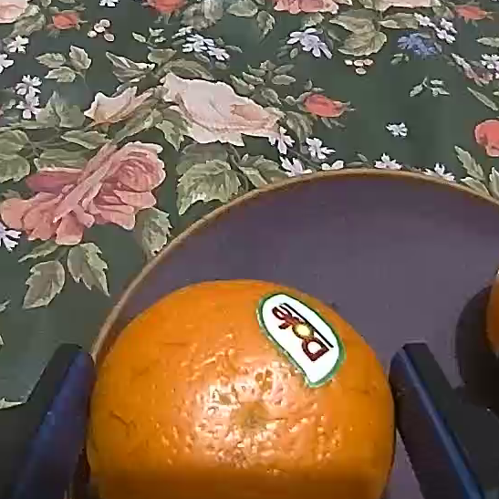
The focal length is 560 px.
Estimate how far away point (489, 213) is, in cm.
18.7
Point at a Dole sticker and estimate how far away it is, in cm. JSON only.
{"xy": [301, 339], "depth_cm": 10.2}
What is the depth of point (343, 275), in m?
0.17
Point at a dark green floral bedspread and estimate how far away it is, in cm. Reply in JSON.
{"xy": [152, 33], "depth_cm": 29.2}
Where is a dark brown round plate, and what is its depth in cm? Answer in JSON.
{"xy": [336, 216], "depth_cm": 17.8}
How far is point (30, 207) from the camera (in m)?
0.19
